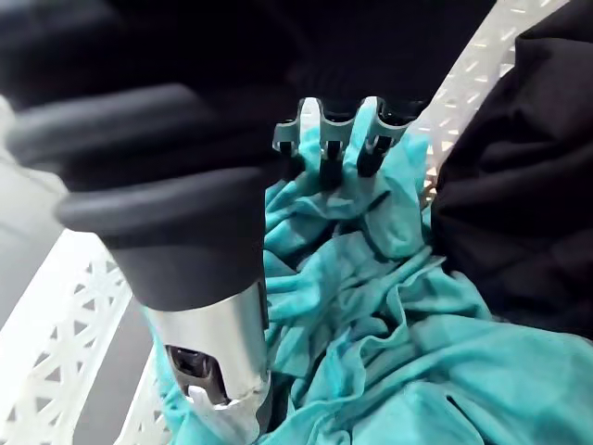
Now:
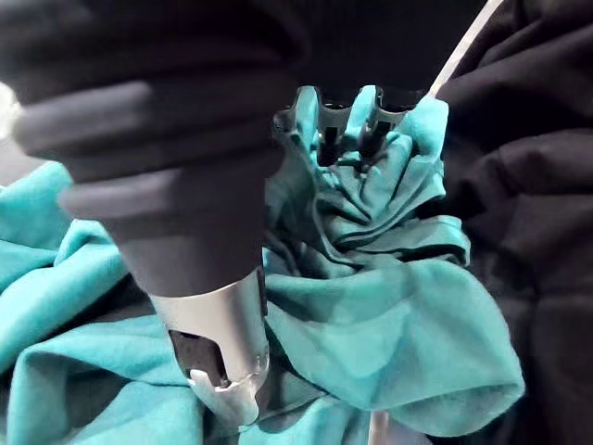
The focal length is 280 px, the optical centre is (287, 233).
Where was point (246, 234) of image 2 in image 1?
on the gripper
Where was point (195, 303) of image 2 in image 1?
moved
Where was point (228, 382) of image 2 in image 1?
on the gripper
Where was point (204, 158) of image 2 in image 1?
on the gripper
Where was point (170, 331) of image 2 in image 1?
on the gripper
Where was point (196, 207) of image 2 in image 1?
on the gripper
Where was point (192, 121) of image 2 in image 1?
on the gripper
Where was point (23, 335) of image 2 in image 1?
out of view
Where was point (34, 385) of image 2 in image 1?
out of view
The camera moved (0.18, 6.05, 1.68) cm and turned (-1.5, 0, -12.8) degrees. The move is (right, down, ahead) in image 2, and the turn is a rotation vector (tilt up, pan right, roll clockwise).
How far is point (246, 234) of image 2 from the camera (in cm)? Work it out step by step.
Same point in image 1: it moves with the camera, so can't triangulate
Estimated depth ≈ 6.0 cm
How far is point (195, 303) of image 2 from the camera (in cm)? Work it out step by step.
Same point in image 1: it moved, so can't triangulate
Estimated depth ≈ 6.1 cm
